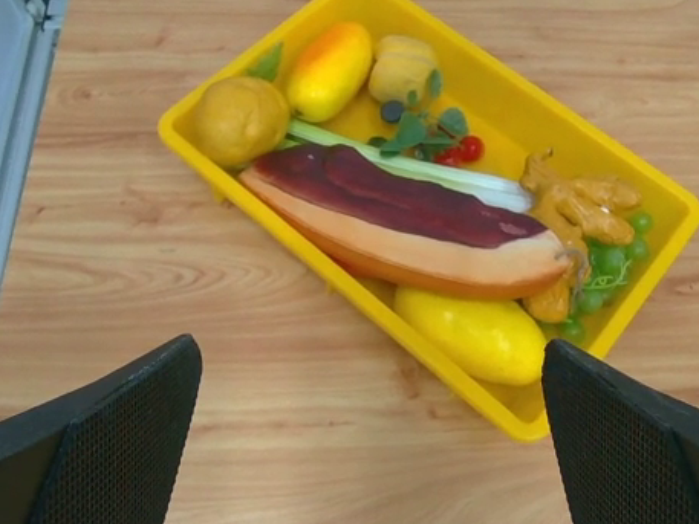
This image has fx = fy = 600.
1. From the viewpoint of this shot, is the spot at pixel 663,202 under 100 centimeters away?
yes
2. the camera and the spot at pixel 83,35 more than 100 centimeters apart?
no
3. From where this photo was taken, how far away is the spot at pixel 89,423 in cm?
9.3
4. Distance of the spot at pixel 574,48 from the lens in cm?
59.7
5. checking depth order, the spot at pixel 72,399 or the spot at pixel 514,402 nearer the camera?
spot at pixel 72,399
6. what depth is the spot at pixel 425,477 at
[cm]
42.8
7. Can you estimate how far the spot at pixel 514,402 is from the spot at pixel 425,477 in cm?
8.5
